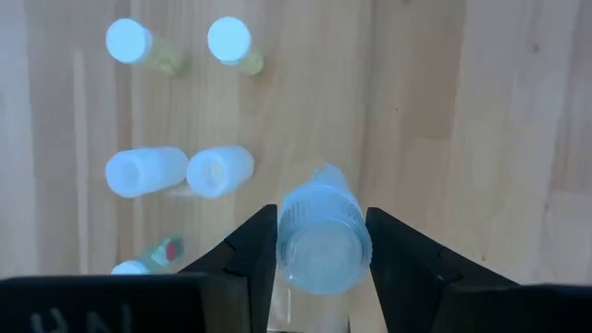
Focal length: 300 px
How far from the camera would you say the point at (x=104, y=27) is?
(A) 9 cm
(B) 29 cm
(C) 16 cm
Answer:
(B)
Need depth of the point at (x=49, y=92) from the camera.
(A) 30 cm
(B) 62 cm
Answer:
(A)
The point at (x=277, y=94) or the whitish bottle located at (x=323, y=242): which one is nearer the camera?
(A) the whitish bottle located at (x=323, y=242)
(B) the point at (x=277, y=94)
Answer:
(A)
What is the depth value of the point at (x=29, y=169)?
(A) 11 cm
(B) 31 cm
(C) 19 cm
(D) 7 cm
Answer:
(B)
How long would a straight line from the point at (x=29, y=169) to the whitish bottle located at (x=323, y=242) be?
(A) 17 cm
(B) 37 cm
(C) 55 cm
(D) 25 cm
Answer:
(B)
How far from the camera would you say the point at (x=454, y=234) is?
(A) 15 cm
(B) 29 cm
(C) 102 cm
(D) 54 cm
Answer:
(B)
